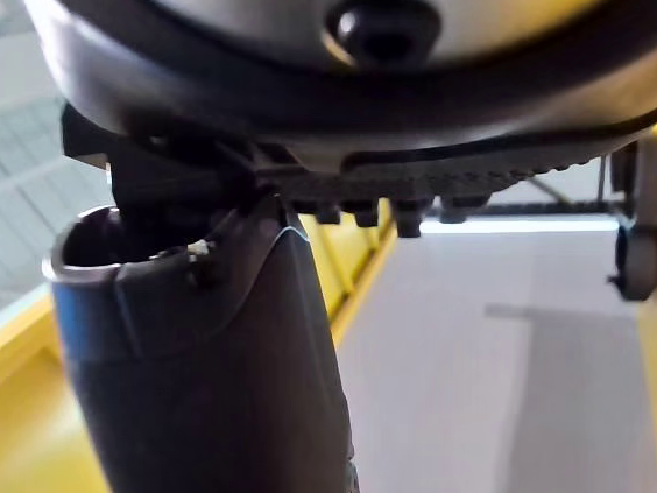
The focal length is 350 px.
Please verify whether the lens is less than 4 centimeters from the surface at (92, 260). No
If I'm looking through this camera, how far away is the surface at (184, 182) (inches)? About 2.5 inches.
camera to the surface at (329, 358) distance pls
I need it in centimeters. Maybe 8.7 centimeters.
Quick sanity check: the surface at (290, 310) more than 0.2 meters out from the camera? No
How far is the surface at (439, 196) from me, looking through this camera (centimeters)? 8.0 centimeters from the camera.
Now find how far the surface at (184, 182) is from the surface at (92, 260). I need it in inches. roughly 0.9 inches
